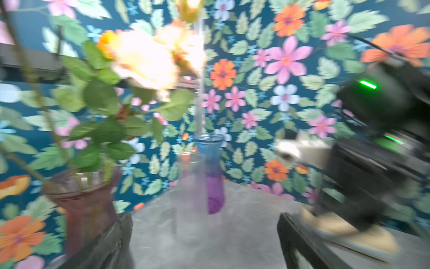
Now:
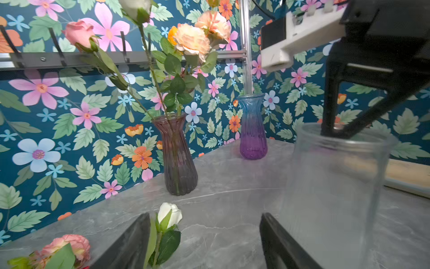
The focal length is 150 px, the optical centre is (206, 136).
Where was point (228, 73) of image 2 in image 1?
hidden
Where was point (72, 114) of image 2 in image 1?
out of view
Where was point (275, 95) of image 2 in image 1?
[227, 132]
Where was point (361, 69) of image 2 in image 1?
moved
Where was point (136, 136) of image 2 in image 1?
[7, 199]
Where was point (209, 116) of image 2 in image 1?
[153, 152]
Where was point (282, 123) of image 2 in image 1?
[232, 162]
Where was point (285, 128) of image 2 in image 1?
[235, 167]
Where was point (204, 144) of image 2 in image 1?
[144, 191]
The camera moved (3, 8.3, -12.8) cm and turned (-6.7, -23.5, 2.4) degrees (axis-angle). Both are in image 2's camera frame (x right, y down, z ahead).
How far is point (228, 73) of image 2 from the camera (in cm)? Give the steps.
Match in image 1: hidden, so can't triangulate
Depth by eye ≈ 75.1 cm
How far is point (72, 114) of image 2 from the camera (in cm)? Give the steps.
Match in image 1: out of view, so can't triangulate
Depth by eye ≈ 44.1 cm
